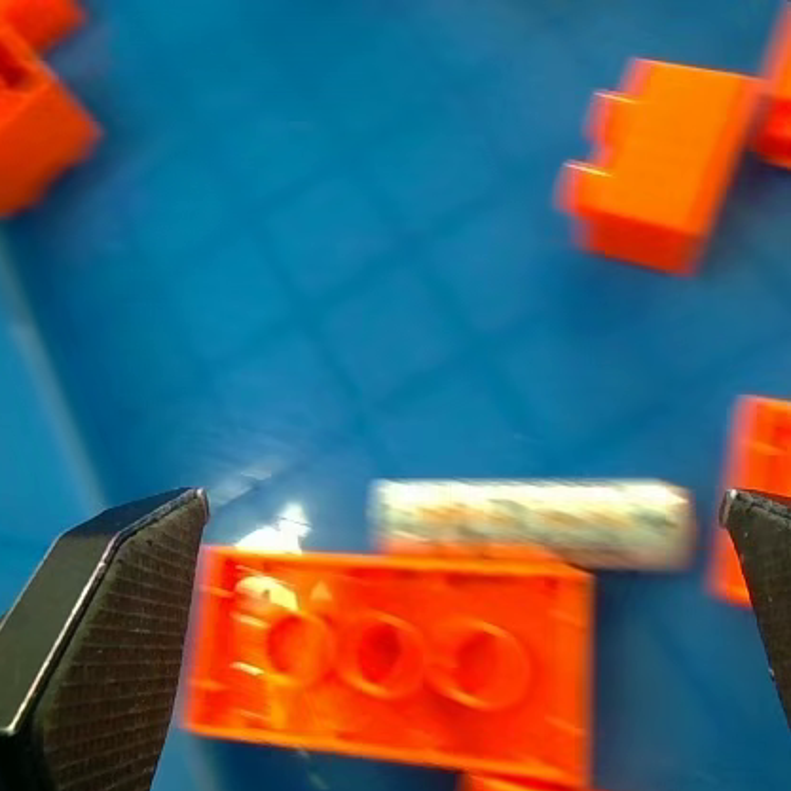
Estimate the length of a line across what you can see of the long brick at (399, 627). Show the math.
Physical span ≈ 3.1 cm
Edges: (382, 756), (410, 553)
Span in the image = √((410 − 382)² + (756 − 553)²) = 205 px
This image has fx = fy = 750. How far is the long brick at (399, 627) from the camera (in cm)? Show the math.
Distance from the camera = focal length × physical span ÷ span in the image = 750 × 3.1 ÷ 205 = 11.3 cm
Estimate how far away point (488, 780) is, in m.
0.11
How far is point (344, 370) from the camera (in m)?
0.16
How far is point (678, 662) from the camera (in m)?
0.12
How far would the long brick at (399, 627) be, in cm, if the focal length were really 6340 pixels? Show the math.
Distance from the camera = focal length × physical span ÷ span in the image = 6340 × 3.1 ÷ 205 = 95.9 cm
